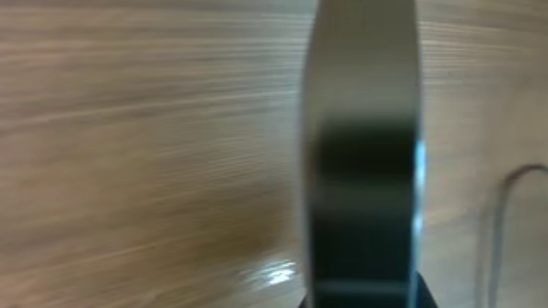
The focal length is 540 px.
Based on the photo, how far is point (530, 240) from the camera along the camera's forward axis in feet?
1.627

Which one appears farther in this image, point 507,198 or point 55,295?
point 507,198

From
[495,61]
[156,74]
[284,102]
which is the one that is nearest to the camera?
[156,74]

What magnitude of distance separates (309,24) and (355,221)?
10.53 inches

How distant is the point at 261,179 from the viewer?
1.019ft

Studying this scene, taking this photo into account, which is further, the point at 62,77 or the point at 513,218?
the point at 513,218

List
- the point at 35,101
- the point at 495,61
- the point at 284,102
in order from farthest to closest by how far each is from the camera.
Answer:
1. the point at 495,61
2. the point at 284,102
3. the point at 35,101

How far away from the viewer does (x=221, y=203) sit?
0.301 m

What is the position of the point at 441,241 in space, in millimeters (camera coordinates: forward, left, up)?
(417, -132, -69)

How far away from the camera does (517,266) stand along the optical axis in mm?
495

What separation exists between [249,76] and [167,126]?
4.9cm

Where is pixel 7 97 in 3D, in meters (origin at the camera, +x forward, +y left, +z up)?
(0.235, 0.104, 0.023)

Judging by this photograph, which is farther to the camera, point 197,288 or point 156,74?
point 197,288

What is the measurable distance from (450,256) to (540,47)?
7.66 inches

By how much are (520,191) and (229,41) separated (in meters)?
0.322

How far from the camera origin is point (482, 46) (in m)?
0.386

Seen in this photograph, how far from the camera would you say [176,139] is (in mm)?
278

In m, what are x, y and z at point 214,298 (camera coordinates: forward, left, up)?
(0.315, 0.031, -0.079)

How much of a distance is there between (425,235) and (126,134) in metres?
0.240

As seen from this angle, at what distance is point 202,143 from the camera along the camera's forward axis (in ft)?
0.938

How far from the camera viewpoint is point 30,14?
23.1 cm

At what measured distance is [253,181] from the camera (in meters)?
0.308

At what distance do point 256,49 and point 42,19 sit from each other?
3.92 inches
